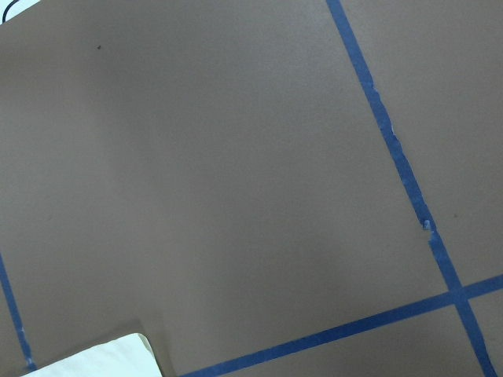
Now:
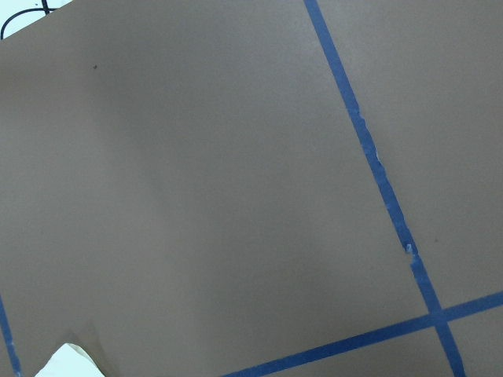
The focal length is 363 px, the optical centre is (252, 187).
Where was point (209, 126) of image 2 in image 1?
[217, 104]
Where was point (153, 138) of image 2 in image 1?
[160, 118]
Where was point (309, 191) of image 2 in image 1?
[322, 168]
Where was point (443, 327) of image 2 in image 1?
[463, 305]
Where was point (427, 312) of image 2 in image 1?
[446, 289]
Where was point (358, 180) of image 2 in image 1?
[373, 155]
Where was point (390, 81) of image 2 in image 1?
[405, 52]
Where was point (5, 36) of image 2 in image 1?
[8, 18]
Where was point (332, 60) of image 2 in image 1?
[343, 31]
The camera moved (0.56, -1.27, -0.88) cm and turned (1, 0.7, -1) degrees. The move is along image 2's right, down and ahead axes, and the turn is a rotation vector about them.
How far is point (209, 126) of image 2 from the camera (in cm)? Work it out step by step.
Same point in image 1: (217, 104)
Lens distortion: small
Without the rotation = (217, 104) rotated by (-1, -0.7, 1) degrees = (214, 110)
Shift in y = 110 - 126 = -16 px
Pixels from centre = 110 - 187 = -77 px
Depth = (focal length · move down - pixels from centre · move ahead) / shift = (363 · (-1.27) - (-77) · (-0.88)) / (-16) = (-461.01 - 67.76) / (-16) = -528.77 / (-16) = 33.0 cm
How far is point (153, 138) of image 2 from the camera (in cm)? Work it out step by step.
Same point in image 1: (160, 118)
Lens distortion: small
Without the rotation = (160, 118) rotated by (-1, -0.7, 1) degrees = (157, 123)
Shift in y = 123 - 138 = -15 px
Pixels from centre = 123 - 187 = -64 px
Depth = (focal length · move down - pixels from centre · move ahead) / shift = (363 · (-1.27) - (-64) · (-0.88)) / (-15) = (-461.01 - 56.32) / (-15) = -517.33 / (-15) = 34.5 cm
